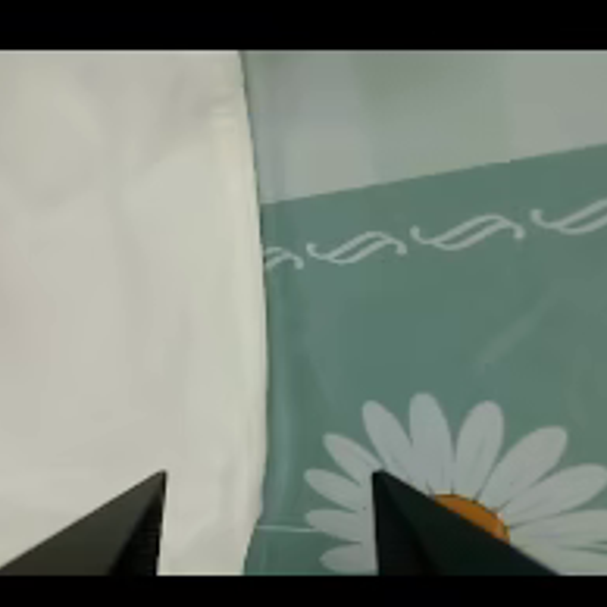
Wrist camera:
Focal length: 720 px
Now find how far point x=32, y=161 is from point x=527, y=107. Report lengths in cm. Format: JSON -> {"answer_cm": 18}
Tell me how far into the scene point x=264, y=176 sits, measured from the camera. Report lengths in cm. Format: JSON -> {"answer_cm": 25}
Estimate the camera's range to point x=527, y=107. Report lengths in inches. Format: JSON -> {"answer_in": 8}
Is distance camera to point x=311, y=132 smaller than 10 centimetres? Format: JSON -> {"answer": false}
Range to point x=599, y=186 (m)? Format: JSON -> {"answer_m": 0.22}
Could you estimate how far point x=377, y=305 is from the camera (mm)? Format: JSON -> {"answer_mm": 253}
